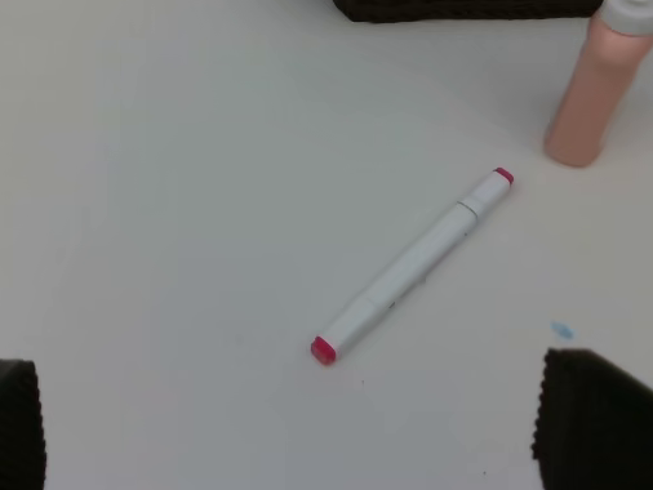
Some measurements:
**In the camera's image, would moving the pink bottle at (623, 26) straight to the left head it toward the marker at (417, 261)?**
Yes

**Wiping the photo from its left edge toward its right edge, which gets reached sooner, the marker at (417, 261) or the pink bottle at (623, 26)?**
The marker

